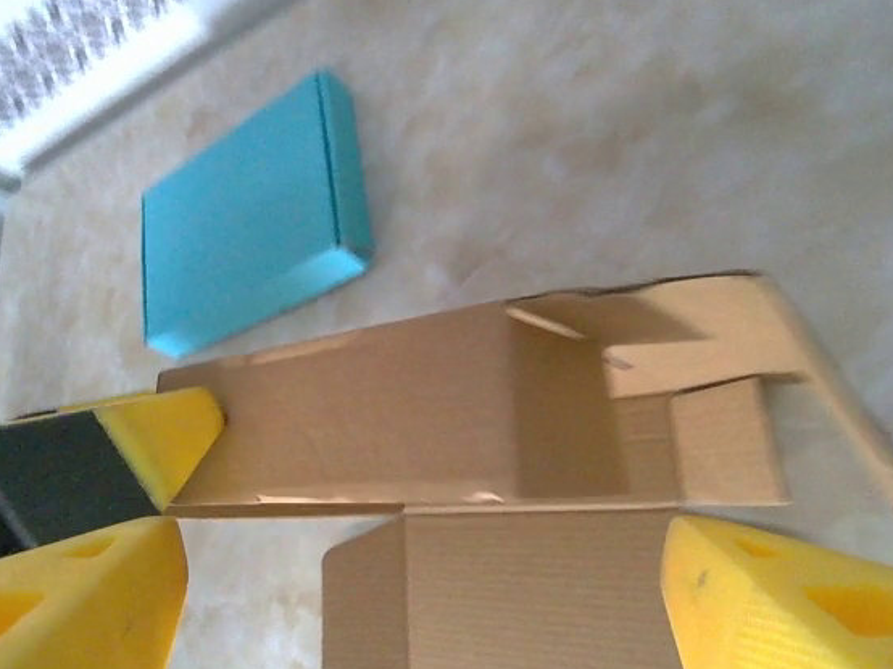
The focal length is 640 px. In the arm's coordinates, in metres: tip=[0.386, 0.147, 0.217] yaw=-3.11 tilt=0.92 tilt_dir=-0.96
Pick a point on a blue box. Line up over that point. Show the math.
Blue box: pixel (257, 226)
Going straight down, the gripper lands at: (720, 510)
Gap right in the picture ~ -0.253 m
Gap up in the picture ~ 0.175 m
Picture right, in the arm's axes = (cos(yaw), sin(yaw)) = (cos(-3.11), sin(-3.11)) = (-1.000, -0.032)
Picture up, in the arm's axes = (-sin(yaw), cos(yaw)) = (0.032, -1.000)
Move = gap right * picture right + gap up * picture up = -0.253 * (-1.000, -0.032) + 0.175 * (0.032, -1.000) = (0.259, -0.167) m
Target = tip + move = (0.386, 0.147) + (0.259, -0.167) = (0.645, -0.020) m
Distance to move = sqrt(0.259**2 + (-0.167)**2) = 0.308 m
Lined up to begin with (within 0.02 m)? 0.308 >= 0.02, so no
